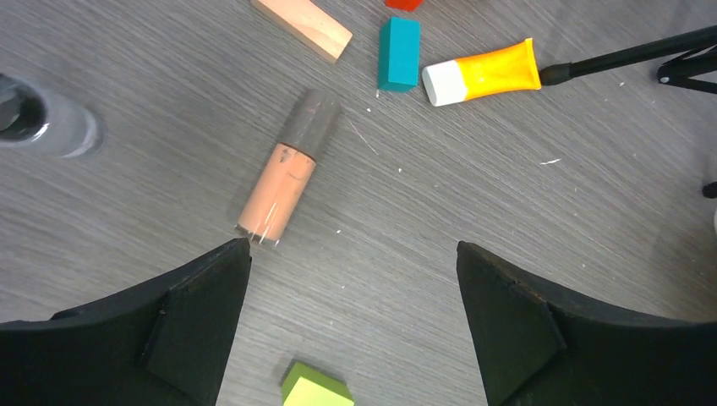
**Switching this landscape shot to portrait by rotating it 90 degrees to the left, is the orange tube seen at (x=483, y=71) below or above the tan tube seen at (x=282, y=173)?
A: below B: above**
B

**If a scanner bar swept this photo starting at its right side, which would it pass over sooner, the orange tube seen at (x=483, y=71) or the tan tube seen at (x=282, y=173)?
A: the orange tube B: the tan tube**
A

